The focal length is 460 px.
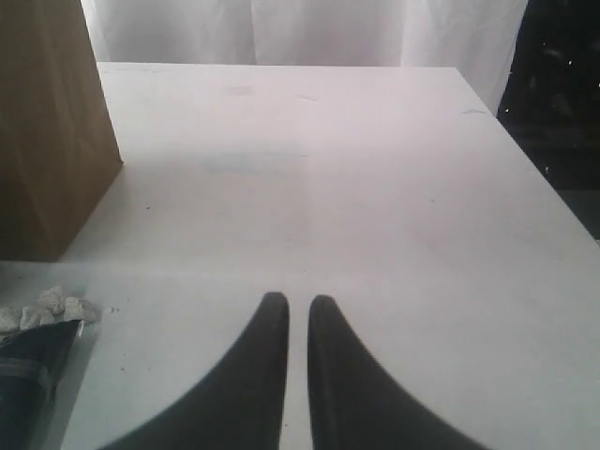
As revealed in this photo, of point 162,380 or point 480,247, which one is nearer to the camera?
point 162,380

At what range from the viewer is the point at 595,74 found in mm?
1726

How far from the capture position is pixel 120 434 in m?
0.25

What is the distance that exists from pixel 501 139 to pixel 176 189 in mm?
365

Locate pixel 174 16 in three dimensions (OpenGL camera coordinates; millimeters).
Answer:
(-193, 293, -724)

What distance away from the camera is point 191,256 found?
36.7cm

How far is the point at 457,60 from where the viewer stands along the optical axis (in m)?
0.78

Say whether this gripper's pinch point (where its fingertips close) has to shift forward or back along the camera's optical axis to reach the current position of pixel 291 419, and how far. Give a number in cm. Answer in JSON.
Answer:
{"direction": "forward", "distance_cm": 14.1}

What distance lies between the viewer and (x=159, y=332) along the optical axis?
1.007ft

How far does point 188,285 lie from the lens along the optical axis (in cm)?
34.2

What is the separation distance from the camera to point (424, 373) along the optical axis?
28.5cm

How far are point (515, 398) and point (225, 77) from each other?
0.56m

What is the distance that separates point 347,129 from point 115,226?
284 millimetres

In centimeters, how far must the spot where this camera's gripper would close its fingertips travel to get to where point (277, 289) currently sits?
22.2

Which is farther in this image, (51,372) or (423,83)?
(423,83)

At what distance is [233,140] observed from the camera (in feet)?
1.72

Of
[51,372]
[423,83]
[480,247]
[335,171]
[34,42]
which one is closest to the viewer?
[51,372]

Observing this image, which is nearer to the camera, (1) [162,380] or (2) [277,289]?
(1) [162,380]

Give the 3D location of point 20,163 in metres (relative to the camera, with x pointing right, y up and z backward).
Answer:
(-0.183, 0.027, -0.307)

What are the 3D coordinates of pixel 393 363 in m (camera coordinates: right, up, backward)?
(0.059, -0.099, -0.290)

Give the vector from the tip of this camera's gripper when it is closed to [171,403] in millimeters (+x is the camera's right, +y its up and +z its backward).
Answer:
(-73, -82, -147)

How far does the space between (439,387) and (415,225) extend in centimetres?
15.6

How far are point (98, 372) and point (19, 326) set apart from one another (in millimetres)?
63

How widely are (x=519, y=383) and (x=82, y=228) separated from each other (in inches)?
13.60

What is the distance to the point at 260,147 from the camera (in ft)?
1.68

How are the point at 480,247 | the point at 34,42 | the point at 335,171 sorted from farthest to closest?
the point at 335,171
the point at 480,247
the point at 34,42

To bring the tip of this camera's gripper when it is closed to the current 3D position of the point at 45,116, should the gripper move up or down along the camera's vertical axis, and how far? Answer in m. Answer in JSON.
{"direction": "up", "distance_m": 0.095}
